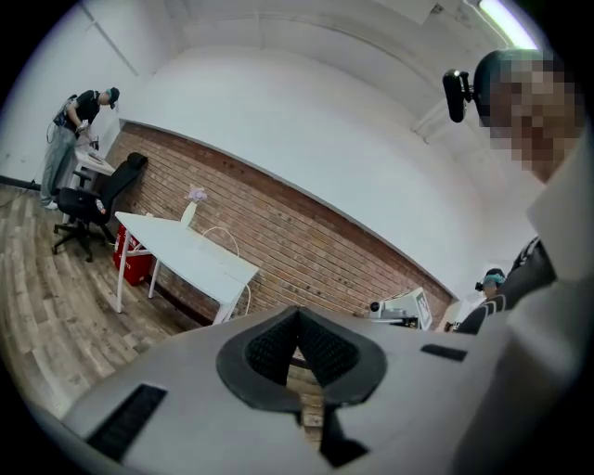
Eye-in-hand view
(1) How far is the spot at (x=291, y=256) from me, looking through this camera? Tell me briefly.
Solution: Roughly 43.3 inches.
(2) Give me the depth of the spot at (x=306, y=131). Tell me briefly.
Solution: That's 38.3 inches.
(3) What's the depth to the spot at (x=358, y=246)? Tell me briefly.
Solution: It's 45.5 inches away.
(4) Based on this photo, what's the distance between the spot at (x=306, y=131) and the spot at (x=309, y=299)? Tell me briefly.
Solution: roughly 54.4 inches
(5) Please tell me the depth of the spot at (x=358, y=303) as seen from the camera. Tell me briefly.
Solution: 45.6 inches or so.
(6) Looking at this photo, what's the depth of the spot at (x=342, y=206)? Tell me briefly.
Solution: I'd estimate 39.2 inches.
